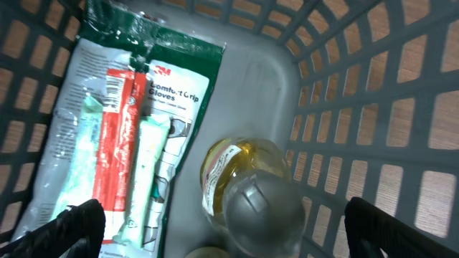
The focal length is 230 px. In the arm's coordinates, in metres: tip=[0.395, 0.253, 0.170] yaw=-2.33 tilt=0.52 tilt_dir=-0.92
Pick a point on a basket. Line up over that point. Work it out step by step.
Basket: pixel (337, 85)
Spot straight below the gripper: (216, 171)
Gap right in the image ≈ 0.093 m
Gap up in the image ≈ 0.075 m
Image right, in the arm's axes = (cos(yaw), sin(yaw)) = (cos(-2.33), sin(-2.33)) = (-0.688, -0.725)
Image up, in the arm's axes = (-sin(yaw), cos(yaw)) = (0.725, -0.688)
Move = gap right · image right + gap up · image up = 0.093 · (-0.688, -0.725) + 0.075 · (0.725, -0.688) = (-0.010, -0.119) m
Goal = tip + move = (0.395, 0.253) + (-0.010, -0.119) = (0.385, 0.134) m
Length of the move = √((-0.010)² + (-0.119)²) = 0.119 m
Lined up to begin with (within 0.02 m)? 0.119 ≥ 0.02, so no
